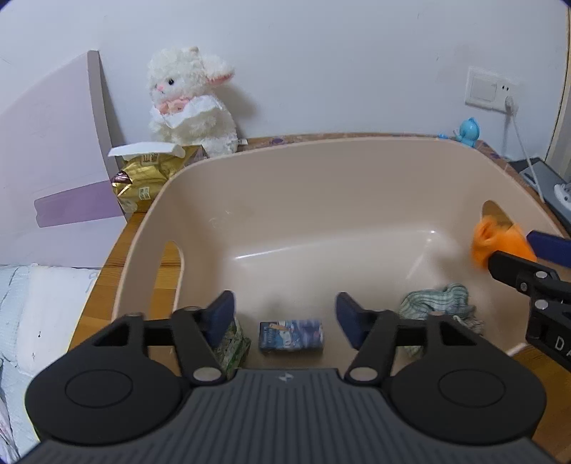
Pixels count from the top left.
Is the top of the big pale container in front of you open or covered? The top of the container is open.
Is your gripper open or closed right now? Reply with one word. Open
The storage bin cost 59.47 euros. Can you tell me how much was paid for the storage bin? The storage bin cost 59.47 euros.
Does the camera see the beige plastic bin at (321, 141) at a greater distance than the spot at (233, 348)? Write 1 for yes and 0 for no. 1
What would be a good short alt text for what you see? Gripper over a pale bin of small items
